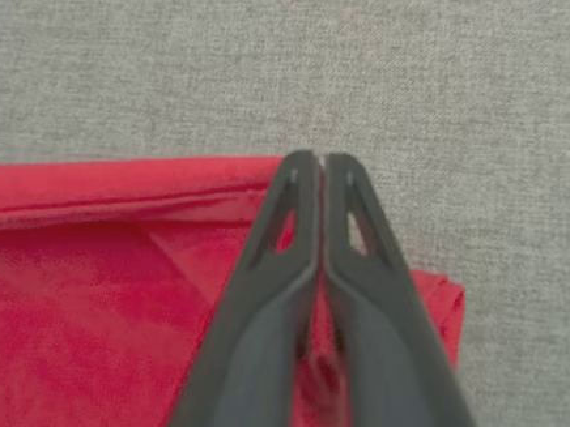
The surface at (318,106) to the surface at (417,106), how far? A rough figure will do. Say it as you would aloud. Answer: twenty-seven millimetres
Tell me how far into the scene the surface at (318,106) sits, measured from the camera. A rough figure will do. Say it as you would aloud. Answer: one hundred seventy-four millimetres
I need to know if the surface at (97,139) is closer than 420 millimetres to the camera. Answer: yep
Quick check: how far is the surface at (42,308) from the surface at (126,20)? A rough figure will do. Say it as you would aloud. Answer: eighty-six millimetres
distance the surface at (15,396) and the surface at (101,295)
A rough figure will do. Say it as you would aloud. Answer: thirty-two millimetres
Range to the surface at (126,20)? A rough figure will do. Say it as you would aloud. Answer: one hundred eighty-nine millimetres
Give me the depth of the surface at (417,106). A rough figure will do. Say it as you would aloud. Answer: one hundred sixty-nine millimetres
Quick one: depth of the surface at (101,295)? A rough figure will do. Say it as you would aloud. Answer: one hundred seventy-two millimetres
